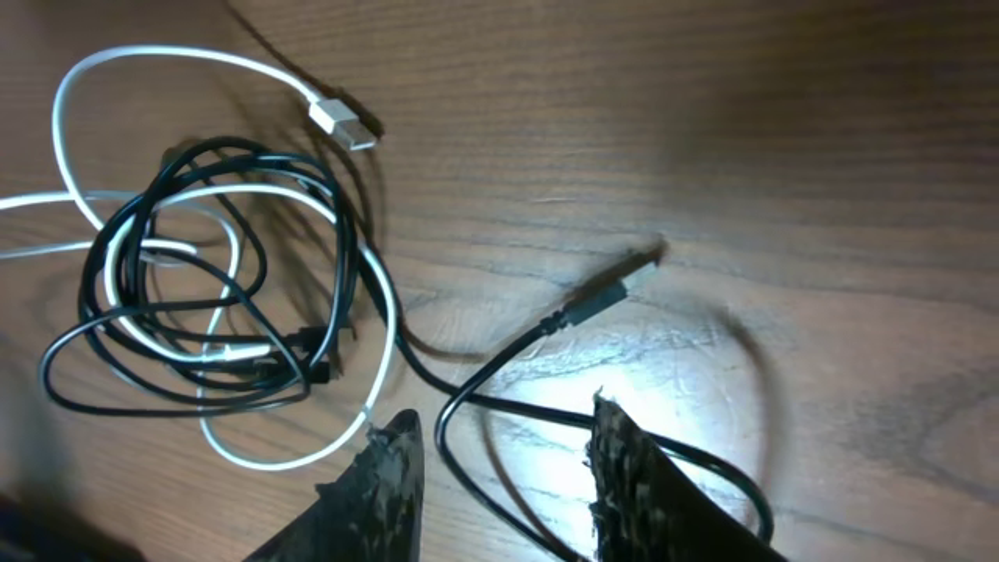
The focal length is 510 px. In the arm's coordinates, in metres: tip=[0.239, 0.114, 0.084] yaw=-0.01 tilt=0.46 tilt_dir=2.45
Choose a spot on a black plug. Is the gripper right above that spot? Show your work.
Black plug: at (601, 300)
Going straight down, the gripper lands at: (591, 342)
Error right in the picture ≈ 0.004 m
Error up in the picture ≈ 0.016 m
Picture right, in the arm's axes = (cos(yaw), sin(yaw)) = (cos(-0.01), sin(-0.01)) = (1.000, -0.010)
Picture up, in the arm's axes = (-sin(yaw), cos(yaw)) = (0.010, 1.000)
Move = error right · picture right + error up · picture up = 0.004 · (1.000, -0.010) + 0.016 · (0.010, 1.000) = (0.004, 0.016) m
New position = tip + move = (0.239, 0.114) + (0.004, 0.016) = (0.243, 0.130) m
Length of the move = √(0.004² + 0.016²) = 0.016 m
Lined up (within 0.02 m)? 0.016 < 0.02, so yes
